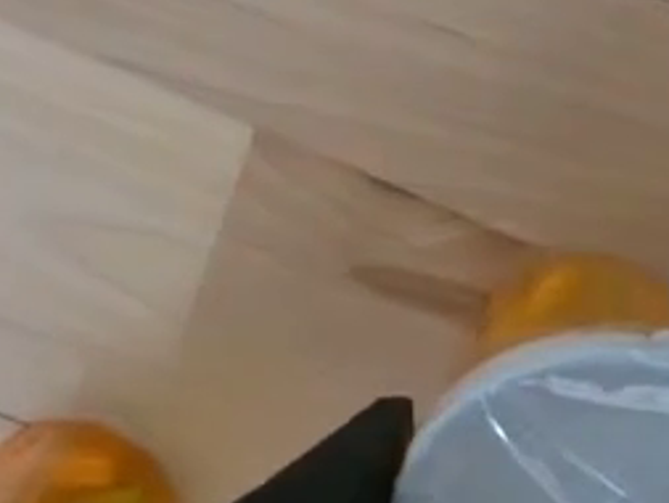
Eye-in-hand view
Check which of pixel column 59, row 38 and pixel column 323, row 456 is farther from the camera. pixel column 59, row 38
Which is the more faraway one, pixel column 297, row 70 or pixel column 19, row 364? pixel column 19, row 364
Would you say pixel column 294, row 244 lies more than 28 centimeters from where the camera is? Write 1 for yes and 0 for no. 0
